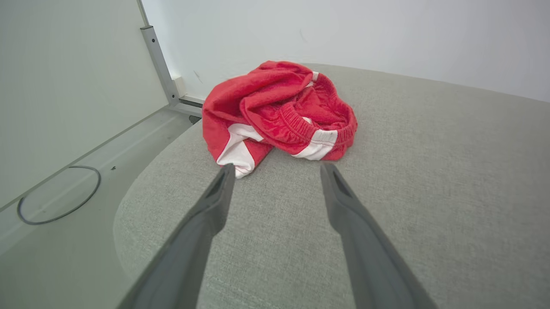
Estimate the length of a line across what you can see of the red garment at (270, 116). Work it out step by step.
Actual size ≈ 17.9 cm
Edge pixels: (203, 129), (344, 102)
Size in pixels = √((344 − 203)² + (129 − 102)²) = 144 px
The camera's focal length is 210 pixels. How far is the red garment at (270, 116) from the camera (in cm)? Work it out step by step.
Distance = focal length × actual size ÷ size in pixels = 210 × 17.9 ÷ 144 = 26.1 cm
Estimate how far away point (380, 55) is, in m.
0.57
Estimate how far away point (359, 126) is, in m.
0.27
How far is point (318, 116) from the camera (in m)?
0.26
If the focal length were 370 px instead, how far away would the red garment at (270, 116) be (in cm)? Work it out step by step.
Distance = focal length × actual size ÷ size in pixels = 370 × 17.9 ÷ 144 = 46.0 cm
